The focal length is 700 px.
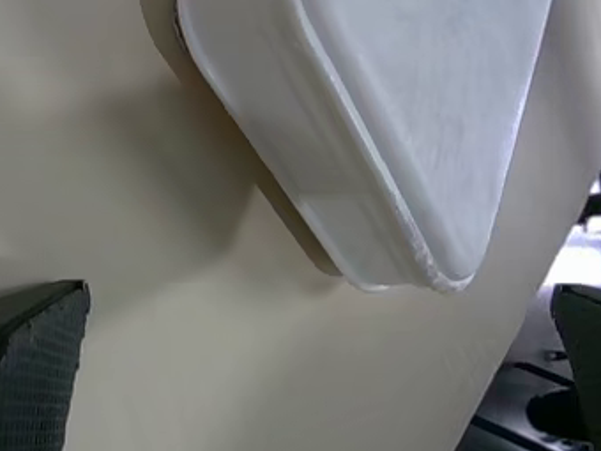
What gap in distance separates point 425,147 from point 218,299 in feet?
0.15

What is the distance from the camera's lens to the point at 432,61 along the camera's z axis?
0.12m

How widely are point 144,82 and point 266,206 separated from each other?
3.6cm

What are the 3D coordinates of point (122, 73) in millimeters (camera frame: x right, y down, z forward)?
(-28, -24, 110)

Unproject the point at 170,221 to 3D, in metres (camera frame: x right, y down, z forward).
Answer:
(-0.022, -0.001, 0.118)

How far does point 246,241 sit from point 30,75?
0.05 m

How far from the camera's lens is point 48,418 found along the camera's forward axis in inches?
3.23

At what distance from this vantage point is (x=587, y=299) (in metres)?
0.10

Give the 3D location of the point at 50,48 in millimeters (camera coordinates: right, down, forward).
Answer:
(-37, -26, 101)

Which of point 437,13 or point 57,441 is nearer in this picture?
point 57,441

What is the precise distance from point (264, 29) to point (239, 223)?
0.140 feet

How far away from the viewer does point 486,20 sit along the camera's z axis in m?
0.15

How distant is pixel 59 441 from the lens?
86mm

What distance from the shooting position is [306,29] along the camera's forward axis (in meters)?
0.10

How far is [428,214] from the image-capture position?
0.384ft

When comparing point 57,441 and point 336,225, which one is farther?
point 336,225

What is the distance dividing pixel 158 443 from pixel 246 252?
0.129ft

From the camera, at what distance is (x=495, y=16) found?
6.01 inches

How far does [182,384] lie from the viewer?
0.12 meters

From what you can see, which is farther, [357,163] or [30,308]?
[357,163]

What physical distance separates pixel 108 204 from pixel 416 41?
0.06 m
